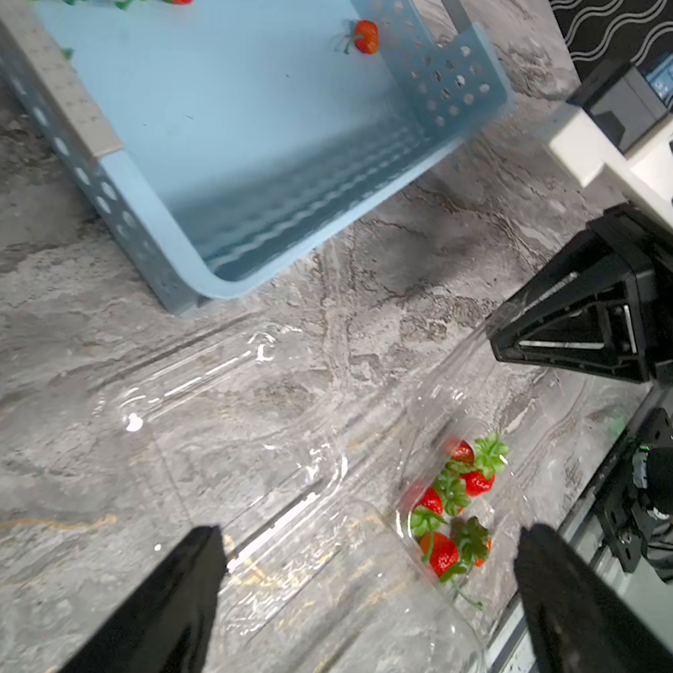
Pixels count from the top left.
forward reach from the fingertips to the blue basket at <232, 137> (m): 0.238
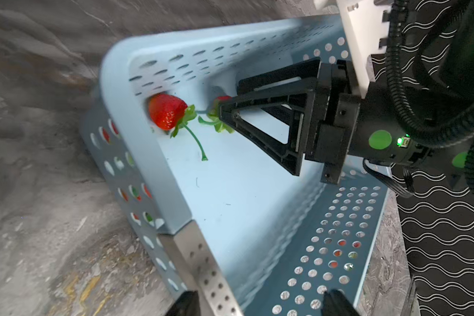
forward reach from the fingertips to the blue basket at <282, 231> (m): 0.154
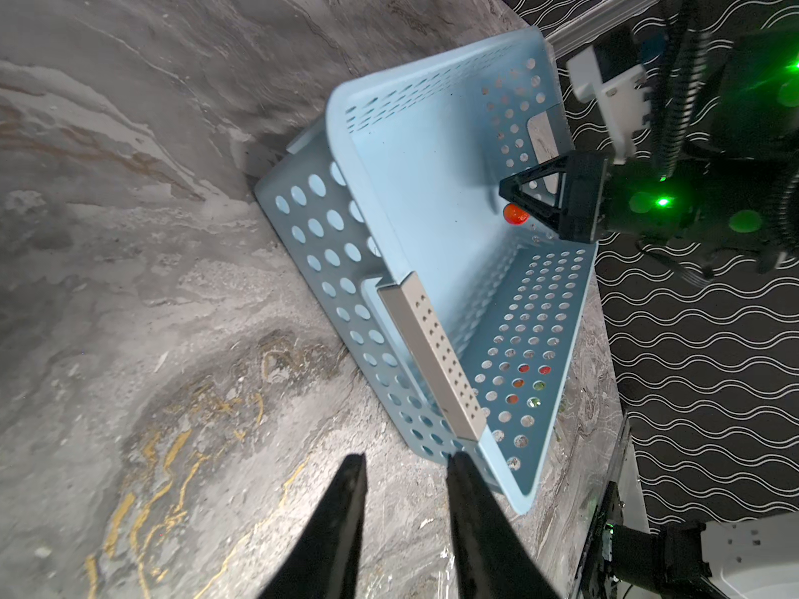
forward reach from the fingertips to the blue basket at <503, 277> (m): 0.265
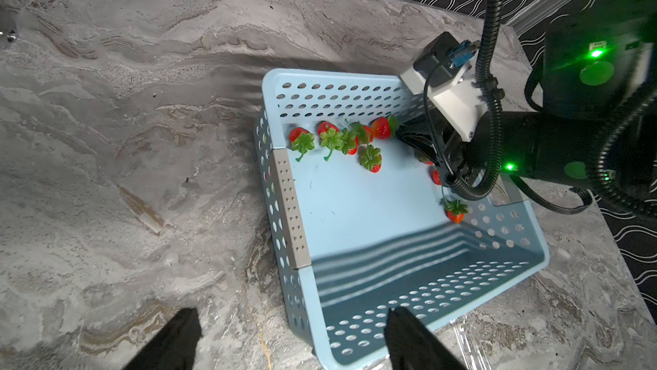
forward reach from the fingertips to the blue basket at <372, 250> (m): 0.173
